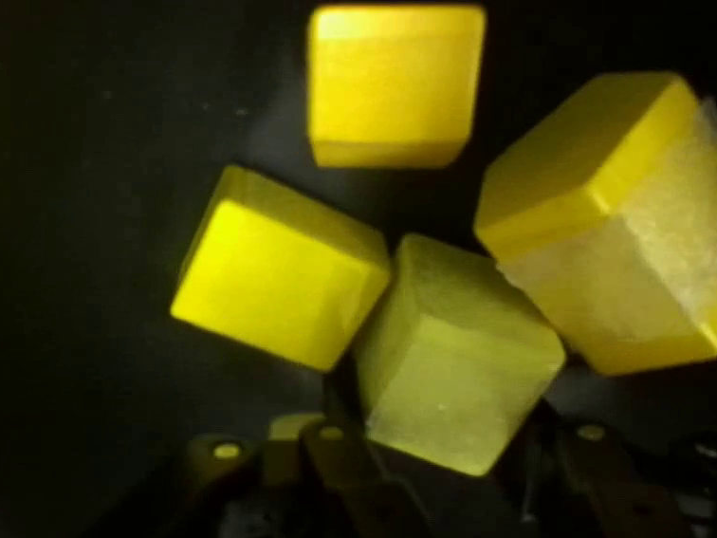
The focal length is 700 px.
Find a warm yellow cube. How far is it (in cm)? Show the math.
Pixel: (394, 91)
Opposite edges: (307, 86), (477, 86)
Span in pixels = 477 - 307 = 170 px
Actual span ≈ 2.7 cm
Distance from the camera = focal length × actual span / span in pixels = 700 × 2.7 / 170 = 11.1 cm
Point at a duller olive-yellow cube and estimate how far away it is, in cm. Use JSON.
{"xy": [454, 361], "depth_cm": 12.5}
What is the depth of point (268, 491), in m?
0.118
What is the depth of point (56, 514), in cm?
14.4
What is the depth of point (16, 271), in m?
0.128
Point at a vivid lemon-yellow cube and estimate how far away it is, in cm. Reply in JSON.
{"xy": [280, 274], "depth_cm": 13.0}
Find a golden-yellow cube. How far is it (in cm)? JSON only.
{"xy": [626, 227], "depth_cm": 10.4}
